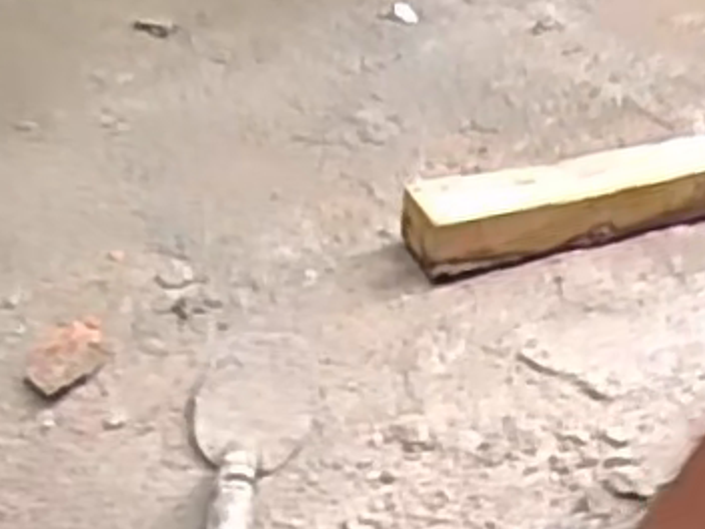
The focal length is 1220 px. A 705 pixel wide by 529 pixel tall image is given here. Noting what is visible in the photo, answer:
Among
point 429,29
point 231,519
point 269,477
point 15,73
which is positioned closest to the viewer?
point 231,519

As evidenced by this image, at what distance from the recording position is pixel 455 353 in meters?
0.92

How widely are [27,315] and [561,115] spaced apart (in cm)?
55.0

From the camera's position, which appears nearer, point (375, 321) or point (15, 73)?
point (375, 321)

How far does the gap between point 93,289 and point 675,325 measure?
45.9 centimetres

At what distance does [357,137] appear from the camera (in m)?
1.18

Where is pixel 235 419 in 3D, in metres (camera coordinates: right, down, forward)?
(-0.080, 0.108, 0.851)

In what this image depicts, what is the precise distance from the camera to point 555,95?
1231 mm

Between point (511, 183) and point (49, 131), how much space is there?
457mm

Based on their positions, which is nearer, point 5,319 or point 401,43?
point 5,319

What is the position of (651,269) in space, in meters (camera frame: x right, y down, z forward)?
(0.250, 0.004, 1.001)

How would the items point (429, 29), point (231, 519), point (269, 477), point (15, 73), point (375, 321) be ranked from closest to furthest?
point (231, 519), point (269, 477), point (375, 321), point (15, 73), point (429, 29)

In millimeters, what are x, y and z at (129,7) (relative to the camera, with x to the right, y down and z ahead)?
(-239, -277, 1374)

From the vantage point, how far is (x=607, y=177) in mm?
1010

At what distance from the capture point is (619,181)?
3.319ft

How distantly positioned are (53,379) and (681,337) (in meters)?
0.47

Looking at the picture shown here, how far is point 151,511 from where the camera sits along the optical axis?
2.599ft

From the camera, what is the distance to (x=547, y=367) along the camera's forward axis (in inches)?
35.49

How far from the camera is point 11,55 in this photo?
1.27 metres

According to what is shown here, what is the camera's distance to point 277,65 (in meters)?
1.29

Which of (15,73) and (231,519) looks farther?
(15,73)

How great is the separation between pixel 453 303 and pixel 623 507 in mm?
251

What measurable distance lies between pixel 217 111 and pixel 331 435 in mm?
477
